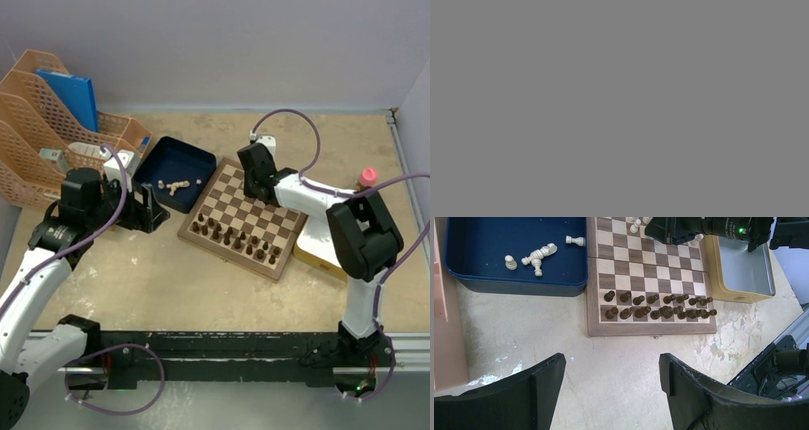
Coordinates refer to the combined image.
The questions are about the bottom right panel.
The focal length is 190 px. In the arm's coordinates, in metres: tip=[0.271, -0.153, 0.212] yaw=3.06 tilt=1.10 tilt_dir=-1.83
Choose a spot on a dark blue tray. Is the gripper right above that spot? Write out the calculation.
Dark blue tray: pixel (518, 285)
Where the gripper would land: (580, 365)
Error right in the image ≈ -0.102 m
Error up in the image ≈ 0.111 m
Image right, in the arm's axes = (cos(yaw), sin(yaw)) = (cos(3.06), sin(3.06)) = (-0.997, 0.082)
Image up, in the arm's axes = (-sin(yaw), cos(yaw)) = (-0.082, -0.997)
Move = error right × image right + error up × image up = -0.102 × (-0.997, 0.082) + 0.111 × (-0.082, -0.997) = (0.093, -0.119) m
Target = tip + move = (0.271, -0.153) + (0.093, -0.119) = (0.364, -0.272) m
Length of the move = √(0.093² + (-0.119)²) = 0.151 m
Lined up (within 0.02 m)? 0.151 ≥ 0.02, so no
